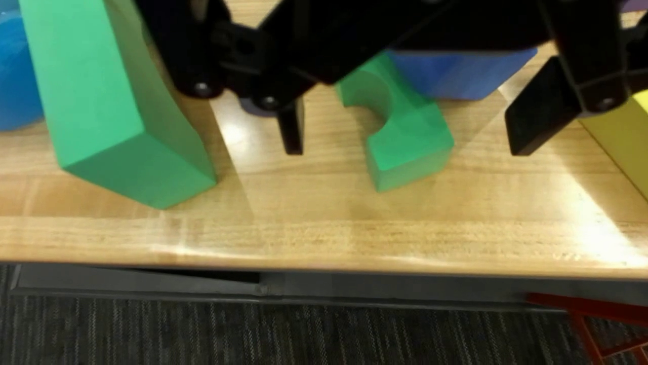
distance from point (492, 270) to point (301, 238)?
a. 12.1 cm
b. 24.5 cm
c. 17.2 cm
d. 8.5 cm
a. 12.1 cm
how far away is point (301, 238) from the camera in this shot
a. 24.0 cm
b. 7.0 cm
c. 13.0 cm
a. 24.0 cm
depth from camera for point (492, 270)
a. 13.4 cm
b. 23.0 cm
b. 23.0 cm
